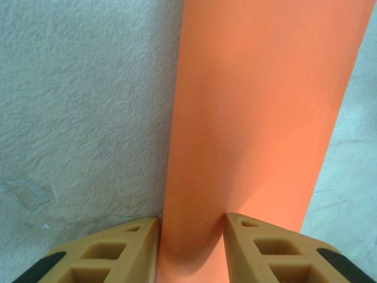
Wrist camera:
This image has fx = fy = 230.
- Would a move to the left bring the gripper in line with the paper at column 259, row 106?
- no
